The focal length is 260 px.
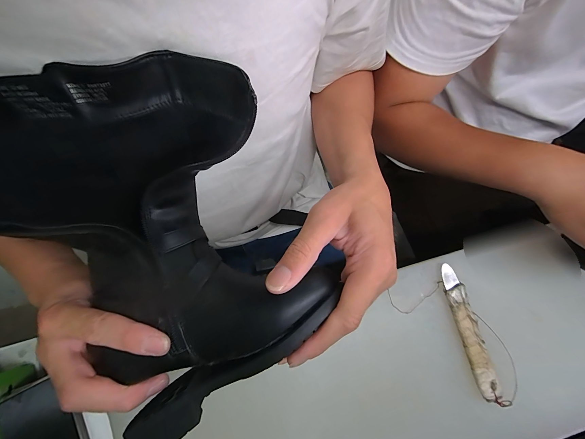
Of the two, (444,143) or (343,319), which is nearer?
(343,319)

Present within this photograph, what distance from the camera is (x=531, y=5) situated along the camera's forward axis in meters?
0.266

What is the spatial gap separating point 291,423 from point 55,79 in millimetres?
403

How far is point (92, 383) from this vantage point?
0.184 meters

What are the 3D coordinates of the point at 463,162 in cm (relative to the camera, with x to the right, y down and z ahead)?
(22.2, -7.4, 33.5)

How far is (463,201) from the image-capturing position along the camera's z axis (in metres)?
0.606

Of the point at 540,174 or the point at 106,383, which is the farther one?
the point at 540,174

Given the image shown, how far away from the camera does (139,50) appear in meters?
0.165

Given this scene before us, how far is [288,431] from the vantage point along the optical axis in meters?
0.318

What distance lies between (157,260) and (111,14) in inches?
6.26

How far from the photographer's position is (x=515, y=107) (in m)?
0.408

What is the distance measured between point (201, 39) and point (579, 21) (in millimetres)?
400

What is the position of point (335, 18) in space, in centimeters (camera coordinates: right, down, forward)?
(3.9, -18.2, 23.4)

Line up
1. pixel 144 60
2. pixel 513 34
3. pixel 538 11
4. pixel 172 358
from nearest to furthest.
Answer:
pixel 144 60, pixel 172 358, pixel 538 11, pixel 513 34

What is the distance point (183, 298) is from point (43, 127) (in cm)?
16.9

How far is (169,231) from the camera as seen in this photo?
0.219 metres

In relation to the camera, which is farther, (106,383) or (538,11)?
(538,11)

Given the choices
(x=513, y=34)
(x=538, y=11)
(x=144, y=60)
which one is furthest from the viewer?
(x=513, y=34)

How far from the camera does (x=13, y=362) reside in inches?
13.55

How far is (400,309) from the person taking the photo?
1.138 ft

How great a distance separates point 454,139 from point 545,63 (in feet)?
0.507

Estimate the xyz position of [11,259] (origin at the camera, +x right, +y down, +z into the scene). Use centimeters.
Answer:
(-29.3, 4.2, 27.0)

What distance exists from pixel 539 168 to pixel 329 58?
260 mm
